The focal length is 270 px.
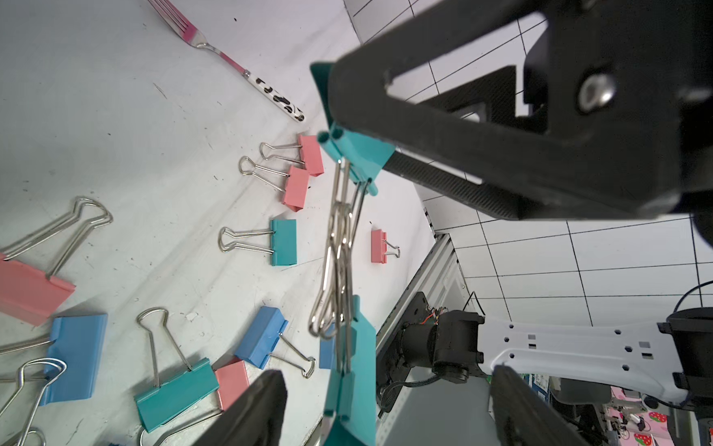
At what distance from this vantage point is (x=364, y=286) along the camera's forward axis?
426mm

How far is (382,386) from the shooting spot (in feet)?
1.340

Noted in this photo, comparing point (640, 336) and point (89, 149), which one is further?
point (640, 336)

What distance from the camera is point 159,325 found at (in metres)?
0.241

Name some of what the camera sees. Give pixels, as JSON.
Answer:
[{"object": "dangling clip", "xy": [353, 400]}]

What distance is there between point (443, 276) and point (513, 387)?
0.552 metres

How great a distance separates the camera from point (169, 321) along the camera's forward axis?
0.246 m

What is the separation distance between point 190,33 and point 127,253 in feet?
0.698

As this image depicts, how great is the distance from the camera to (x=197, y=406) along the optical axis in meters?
0.250

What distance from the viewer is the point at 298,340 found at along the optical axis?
0.330 metres

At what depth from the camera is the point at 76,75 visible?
23.1cm

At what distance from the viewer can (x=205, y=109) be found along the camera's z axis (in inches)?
11.65

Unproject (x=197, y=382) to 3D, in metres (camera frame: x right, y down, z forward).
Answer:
(-0.130, 0.124, 0.239)

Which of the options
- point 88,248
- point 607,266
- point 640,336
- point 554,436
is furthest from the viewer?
point 607,266

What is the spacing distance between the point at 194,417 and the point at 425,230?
47.4 cm

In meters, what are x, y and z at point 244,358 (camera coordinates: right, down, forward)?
(-0.106, 0.122, 0.273)

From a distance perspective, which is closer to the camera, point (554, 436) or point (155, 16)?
point (554, 436)

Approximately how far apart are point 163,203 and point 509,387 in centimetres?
28.6
